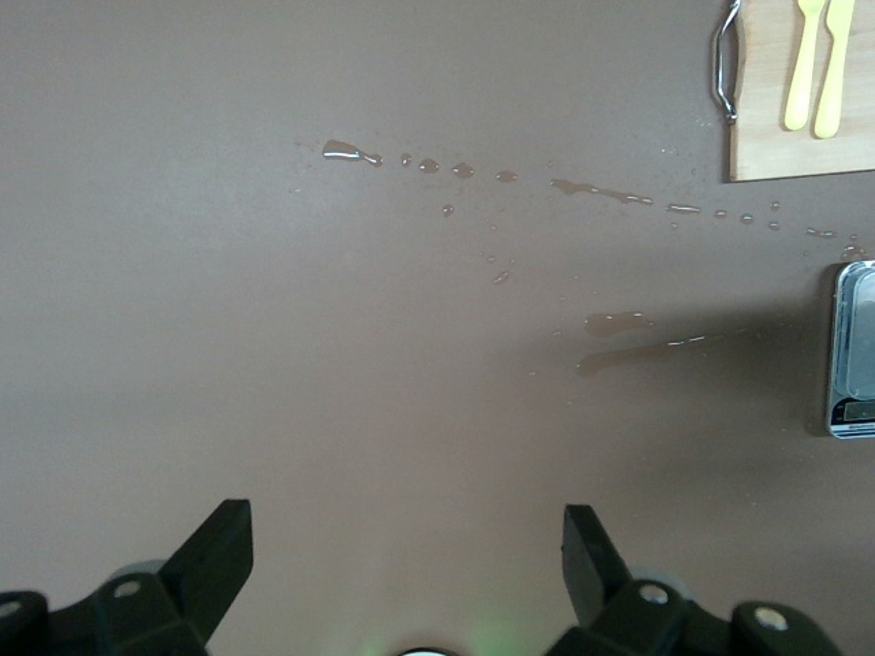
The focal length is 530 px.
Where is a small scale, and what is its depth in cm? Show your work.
Location: (852, 368)
Edges: (850, 264), (850, 438)
Size in pixels = 438 - 264 = 174 px
Real size ~ 20.2 cm
Distance from the camera = focal length * real size / size in pixels = 530 * 20.2 / 174 = 61.5 cm
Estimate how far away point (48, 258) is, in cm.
59.5
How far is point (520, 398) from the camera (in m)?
0.622
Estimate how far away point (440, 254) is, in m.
0.587
